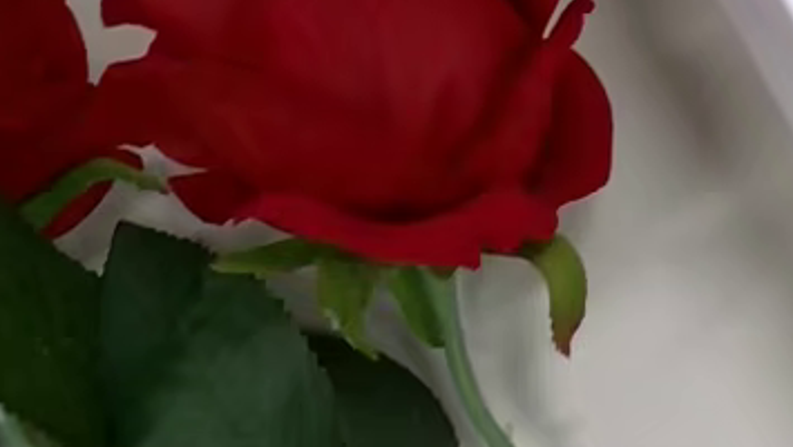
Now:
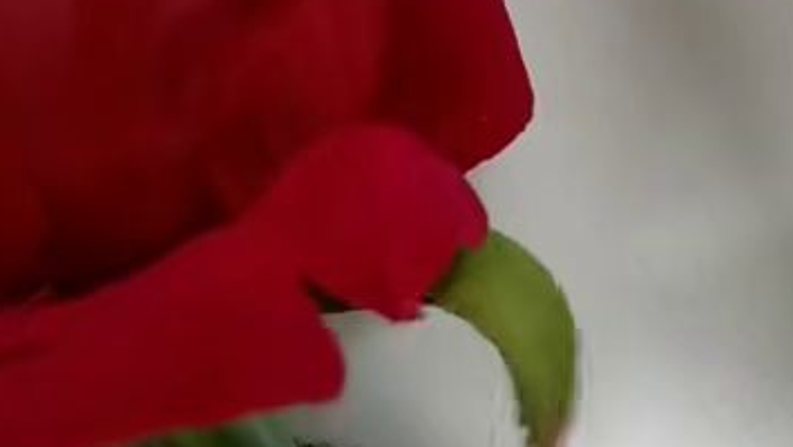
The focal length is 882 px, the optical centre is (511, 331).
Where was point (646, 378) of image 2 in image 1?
[658, 255]
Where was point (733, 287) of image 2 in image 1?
[702, 201]
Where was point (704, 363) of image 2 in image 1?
[689, 244]
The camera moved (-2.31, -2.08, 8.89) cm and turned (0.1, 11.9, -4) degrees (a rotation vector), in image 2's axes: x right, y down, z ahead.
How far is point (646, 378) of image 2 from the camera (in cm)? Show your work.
Match in image 1: (658, 255)
Lens distortion: small
With the camera's turn undone = (658, 255) rotated by (-0.1, -11.9, 4) degrees = (478, 261)
Parallax in x = 478 - 646 = -168 px
Pixels from centre = 478 - 511 = -33 px
Depth = (focal length * move right - pixels from centre * move ahead) / parallax = (882 * (-2.31) - (-33) * 8.89) / (-168) = (-2037.42 - (-293.37)) / (-168) = -1744.05 / (-168) = 10.4 cm
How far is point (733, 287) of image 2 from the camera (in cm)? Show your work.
Match in image 1: (702, 201)
Lens distortion: small
With the camera's turn undone = (702, 201) rotated by (-0.1, -11.9, 4) degrees = (524, 213)
Parallax in x = 524 - 733 = -209 px
Pixels from centre = 524 - 511 = 13 px
Depth = (focal length * move right - pixels from centre * move ahead) / parallax = (882 * (-2.31) - 13 * 8.89) / (-209) = (-2037.42 - 115.57) / (-209) = -2152.99 / (-209) = 10.3 cm
